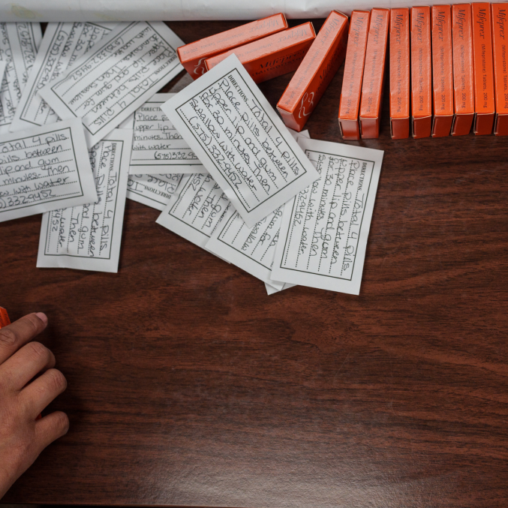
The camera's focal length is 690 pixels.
Depth to the printed directions form seen at [240, 139], please. Use centimeters. -> 39.1 centimetres
Along whichever side is longest, how long is the printed directions form seen at [240, 139]? Use centimeters. -> 8.5 centimetres
Measure the width of the printed directions form seen at [240, 139] from the image. Use centimeters. -> 5.1 centimetres
